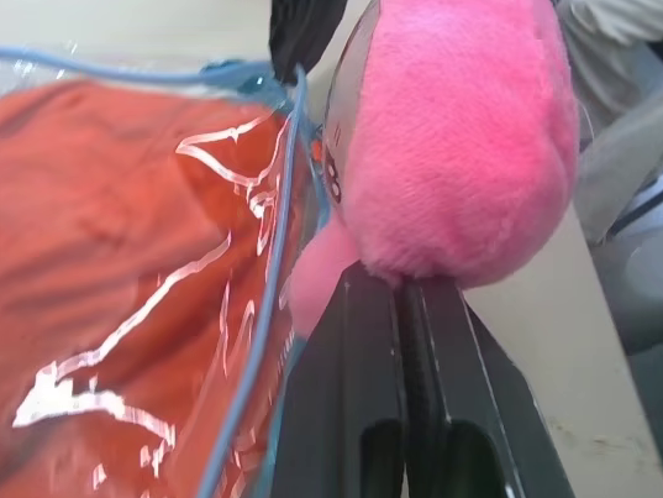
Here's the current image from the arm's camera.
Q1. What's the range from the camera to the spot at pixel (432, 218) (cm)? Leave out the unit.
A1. 7.5

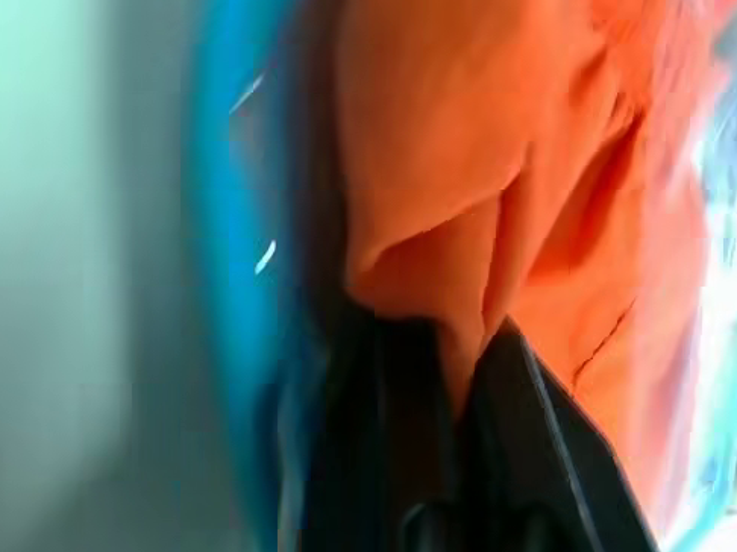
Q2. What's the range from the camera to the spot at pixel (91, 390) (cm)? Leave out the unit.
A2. 7.1

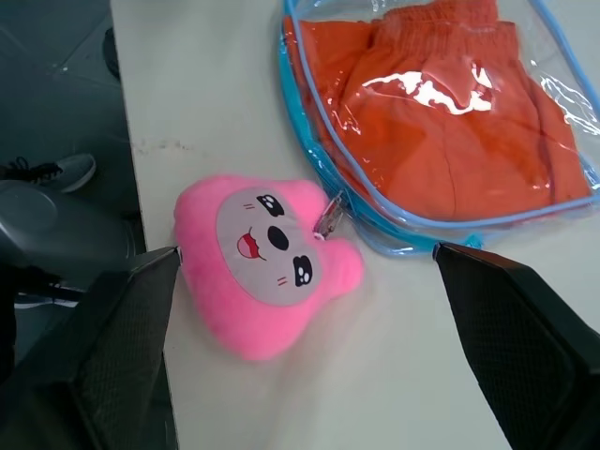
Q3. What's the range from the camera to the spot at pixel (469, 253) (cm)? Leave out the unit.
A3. 8.9

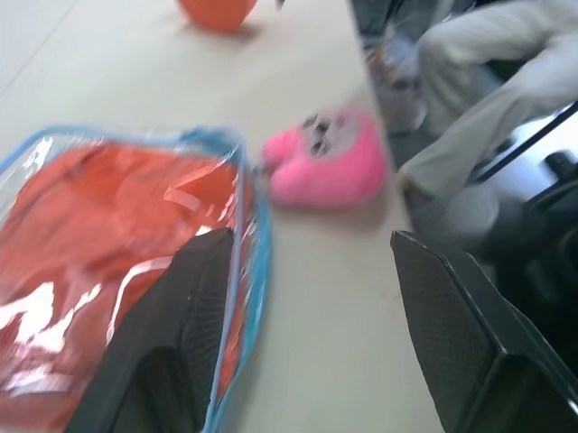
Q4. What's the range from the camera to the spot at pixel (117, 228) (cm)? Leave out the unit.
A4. 24.2

